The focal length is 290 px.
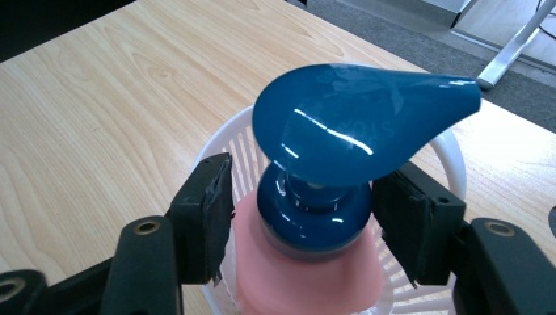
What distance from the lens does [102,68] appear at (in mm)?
328

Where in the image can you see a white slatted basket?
(453,163)

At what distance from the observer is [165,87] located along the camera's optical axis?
308 millimetres

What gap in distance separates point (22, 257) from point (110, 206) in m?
0.068

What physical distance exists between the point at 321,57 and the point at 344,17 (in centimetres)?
127.8

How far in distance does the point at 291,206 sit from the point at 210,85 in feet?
0.836

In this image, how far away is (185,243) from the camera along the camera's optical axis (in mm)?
71

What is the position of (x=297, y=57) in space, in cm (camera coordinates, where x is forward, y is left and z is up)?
(32.9, -2.3, 11.6)

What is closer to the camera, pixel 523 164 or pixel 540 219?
pixel 540 219

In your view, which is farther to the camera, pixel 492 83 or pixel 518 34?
pixel 518 34

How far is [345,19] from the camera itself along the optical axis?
4.654 ft

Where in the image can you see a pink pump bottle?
[308,281]

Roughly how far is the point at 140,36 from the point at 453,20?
1444mm

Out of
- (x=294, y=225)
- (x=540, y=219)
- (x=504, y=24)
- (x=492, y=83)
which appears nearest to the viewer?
(x=294, y=225)

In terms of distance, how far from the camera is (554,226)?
8.54 inches

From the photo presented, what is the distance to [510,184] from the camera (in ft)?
0.773

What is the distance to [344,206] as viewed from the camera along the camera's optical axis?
3.25 inches

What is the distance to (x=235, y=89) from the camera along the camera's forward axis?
30.3 cm

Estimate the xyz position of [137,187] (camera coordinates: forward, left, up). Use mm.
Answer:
(243, 120, -26)
